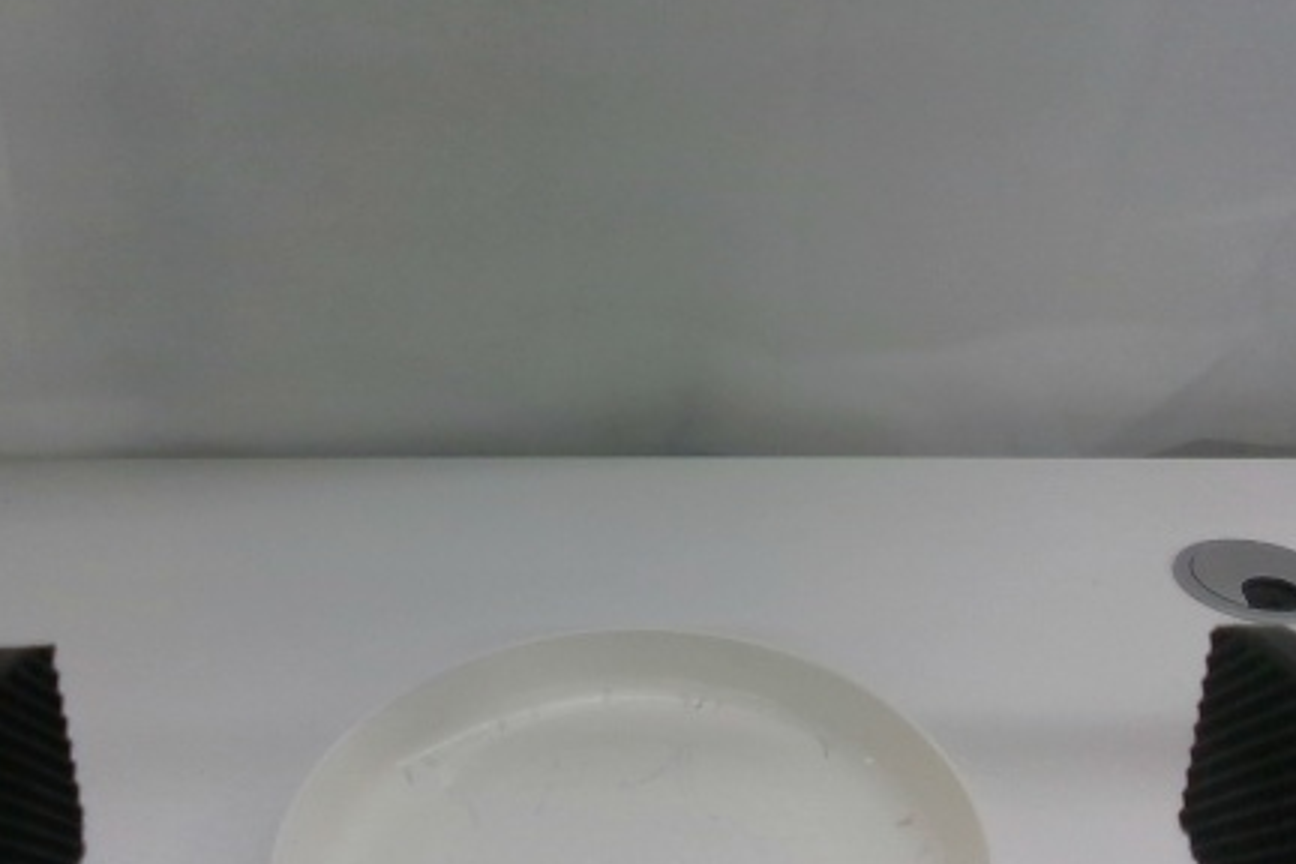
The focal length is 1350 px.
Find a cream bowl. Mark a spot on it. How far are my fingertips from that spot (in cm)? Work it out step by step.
Where the fingertips would meet: pixel (652, 745), depth: about 11.9 cm
Cream bowl: pixel (526, 793), depth: about 39.1 cm
Ahead = object depth - fingertip depth = 39.1 - 11.9 = 27.2 cm
Right of the fingertips: about -1.9 cm
Down from the fingertips: about 8.7 cm
Straight-line distance = sqrt(ahead^2 + right^2 + down^2) = sqrt(27.2^2 + (-1.9)^2 + 8.7^2) = 28.6 cm
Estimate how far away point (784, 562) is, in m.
0.52
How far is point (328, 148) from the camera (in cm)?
57.1
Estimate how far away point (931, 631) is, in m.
0.47
